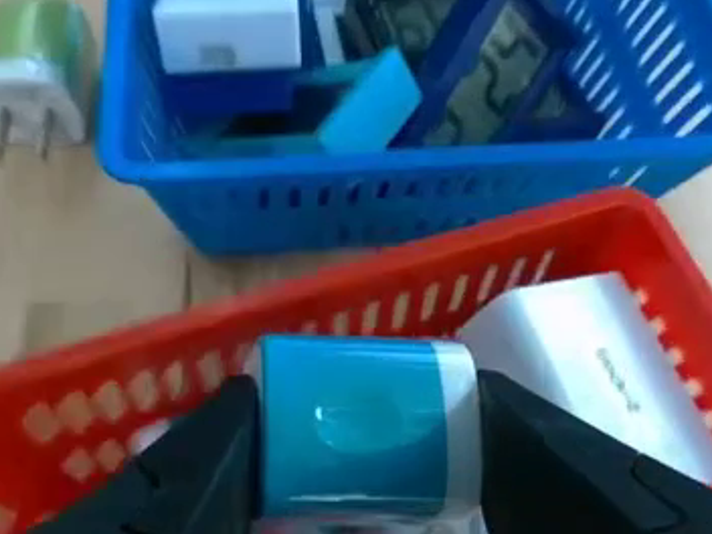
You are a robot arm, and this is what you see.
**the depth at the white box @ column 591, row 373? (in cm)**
13 centimetres

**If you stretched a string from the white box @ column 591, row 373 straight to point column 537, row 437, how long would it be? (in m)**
0.06 metres

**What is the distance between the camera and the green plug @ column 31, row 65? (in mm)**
184 millimetres

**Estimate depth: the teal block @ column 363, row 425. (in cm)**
10 centimetres

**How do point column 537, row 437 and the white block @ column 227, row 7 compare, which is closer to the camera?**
Point column 537, row 437

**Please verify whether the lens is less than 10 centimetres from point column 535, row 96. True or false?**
False

